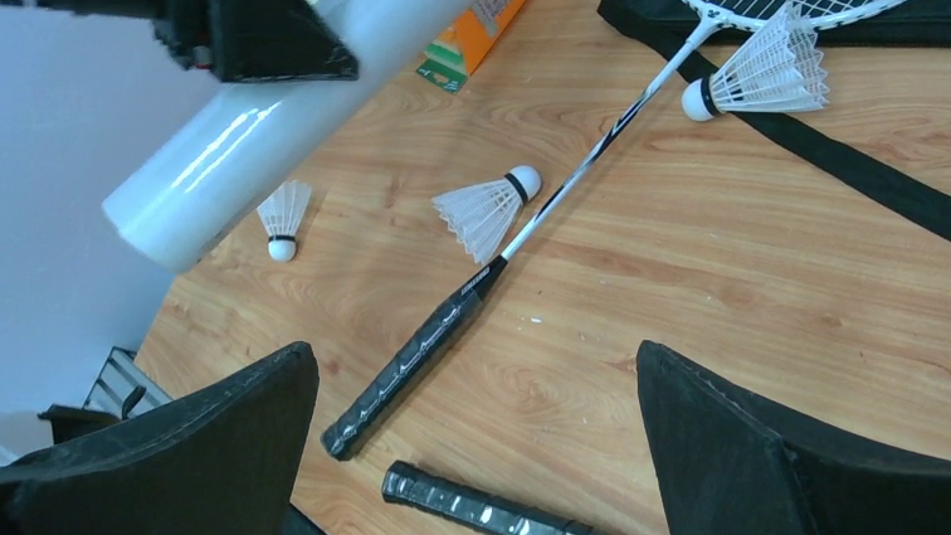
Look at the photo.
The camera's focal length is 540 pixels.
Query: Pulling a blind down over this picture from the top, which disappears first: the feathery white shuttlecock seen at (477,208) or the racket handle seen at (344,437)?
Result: The feathery white shuttlecock.
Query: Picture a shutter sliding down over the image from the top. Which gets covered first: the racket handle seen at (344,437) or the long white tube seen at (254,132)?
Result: The long white tube.
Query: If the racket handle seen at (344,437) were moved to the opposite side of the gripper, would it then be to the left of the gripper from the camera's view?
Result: No.
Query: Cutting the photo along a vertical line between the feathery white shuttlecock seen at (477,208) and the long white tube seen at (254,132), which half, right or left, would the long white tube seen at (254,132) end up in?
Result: Left.
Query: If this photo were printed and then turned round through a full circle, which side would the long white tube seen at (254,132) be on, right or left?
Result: Left.
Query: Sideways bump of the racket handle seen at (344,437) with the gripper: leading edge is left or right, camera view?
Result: Left.
